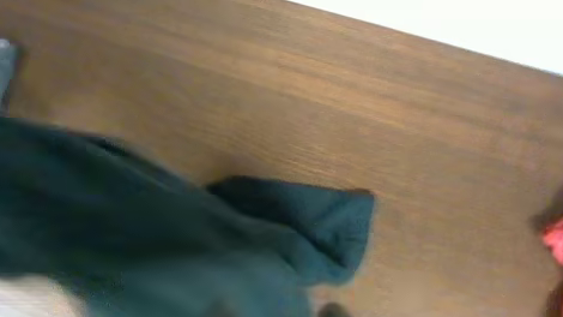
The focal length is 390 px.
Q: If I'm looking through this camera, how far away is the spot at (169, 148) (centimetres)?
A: Somewhere near 51.8 cm.
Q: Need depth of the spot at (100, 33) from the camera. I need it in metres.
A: Maybe 0.591 m.
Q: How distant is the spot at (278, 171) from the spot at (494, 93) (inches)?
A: Best guess: 12.0 in.
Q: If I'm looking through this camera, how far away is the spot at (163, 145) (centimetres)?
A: Maybe 51.9 cm.
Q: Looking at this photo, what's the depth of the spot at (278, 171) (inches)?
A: The spot at (278, 171) sits about 19.6 in away.
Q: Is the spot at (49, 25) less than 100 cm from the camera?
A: yes
